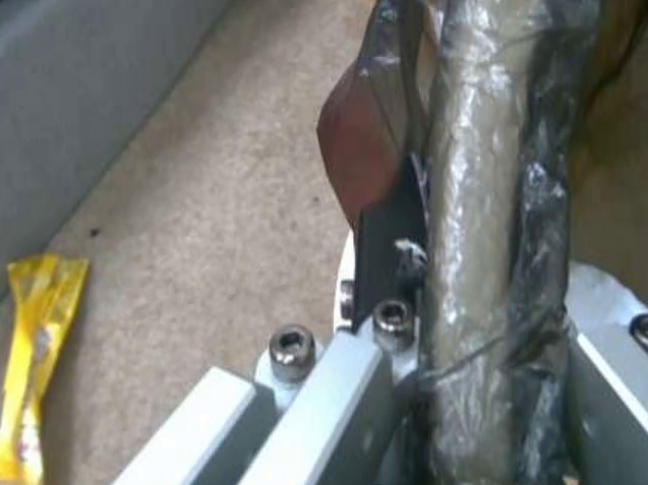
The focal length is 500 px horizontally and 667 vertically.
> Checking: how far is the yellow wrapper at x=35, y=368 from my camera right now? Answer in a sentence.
In camera coordinates, the yellow wrapper at x=35, y=368 has a depth of 442 millimetres.
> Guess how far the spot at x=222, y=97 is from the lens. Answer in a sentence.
Looking through the camera, the spot at x=222, y=97 is about 622 millimetres away.
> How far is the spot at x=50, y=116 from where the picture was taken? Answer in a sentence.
Seen from the camera, the spot at x=50, y=116 lies at a depth of 489 millimetres.
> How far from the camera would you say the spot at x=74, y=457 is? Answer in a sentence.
In this image, the depth of the spot at x=74, y=457 is roughly 435 millimetres.
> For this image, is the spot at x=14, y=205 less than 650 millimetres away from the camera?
yes
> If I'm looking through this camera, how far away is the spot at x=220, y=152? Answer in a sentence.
Looking through the camera, the spot at x=220, y=152 is about 574 millimetres away.
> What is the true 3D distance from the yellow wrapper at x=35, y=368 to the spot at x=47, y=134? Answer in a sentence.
The direct distance between the yellow wrapper at x=35, y=368 and the spot at x=47, y=134 works out to 166 millimetres.
